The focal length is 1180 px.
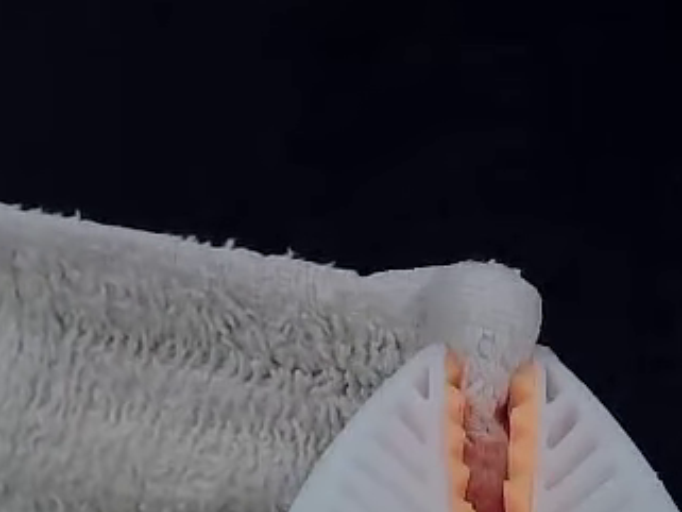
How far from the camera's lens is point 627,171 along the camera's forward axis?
29.5 cm

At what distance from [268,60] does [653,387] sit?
148 millimetres

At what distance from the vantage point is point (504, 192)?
29.6cm

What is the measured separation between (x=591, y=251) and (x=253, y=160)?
0.09 meters

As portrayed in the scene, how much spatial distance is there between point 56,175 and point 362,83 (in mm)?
91

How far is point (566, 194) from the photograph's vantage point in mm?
293

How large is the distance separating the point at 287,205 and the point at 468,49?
7.1 cm

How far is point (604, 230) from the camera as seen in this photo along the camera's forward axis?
0.934 feet

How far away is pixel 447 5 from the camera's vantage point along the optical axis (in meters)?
0.34

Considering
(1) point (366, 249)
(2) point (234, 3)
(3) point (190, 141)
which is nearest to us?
(1) point (366, 249)

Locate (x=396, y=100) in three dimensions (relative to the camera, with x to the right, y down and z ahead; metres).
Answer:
(0.015, -0.042, 0.320)

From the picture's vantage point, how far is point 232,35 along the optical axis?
34.5cm

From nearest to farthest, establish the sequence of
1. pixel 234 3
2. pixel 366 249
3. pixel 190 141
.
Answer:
pixel 366 249 < pixel 190 141 < pixel 234 3

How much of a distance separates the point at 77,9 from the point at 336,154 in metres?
0.11

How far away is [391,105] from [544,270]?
6.8cm

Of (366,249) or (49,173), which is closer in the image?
(366,249)

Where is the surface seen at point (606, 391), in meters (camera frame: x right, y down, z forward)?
(0.059, 0.031, 0.259)

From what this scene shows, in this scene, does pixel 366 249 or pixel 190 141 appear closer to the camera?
pixel 366 249

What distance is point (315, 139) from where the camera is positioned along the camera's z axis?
31.5 cm

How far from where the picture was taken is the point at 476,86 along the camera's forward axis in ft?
1.04

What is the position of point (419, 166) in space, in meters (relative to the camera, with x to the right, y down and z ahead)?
(0.020, -0.023, 0.304)

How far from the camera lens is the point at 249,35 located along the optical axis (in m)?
0.34

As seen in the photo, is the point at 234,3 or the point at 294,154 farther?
the point at 234,3
